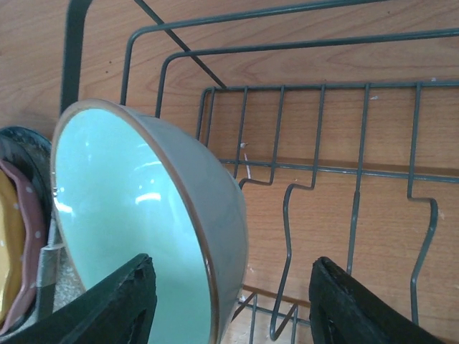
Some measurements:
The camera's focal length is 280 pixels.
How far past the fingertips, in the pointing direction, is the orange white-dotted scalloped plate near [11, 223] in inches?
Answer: 4.8
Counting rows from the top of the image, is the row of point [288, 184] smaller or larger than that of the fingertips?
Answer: smaller
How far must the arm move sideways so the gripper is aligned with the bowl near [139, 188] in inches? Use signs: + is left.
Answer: +1.9
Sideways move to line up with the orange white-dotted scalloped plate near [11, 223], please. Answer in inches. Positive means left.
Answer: +7.7
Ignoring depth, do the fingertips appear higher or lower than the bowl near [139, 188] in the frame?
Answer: lower
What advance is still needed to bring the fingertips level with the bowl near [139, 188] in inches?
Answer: 2.2
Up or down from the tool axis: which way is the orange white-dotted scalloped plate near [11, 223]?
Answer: down
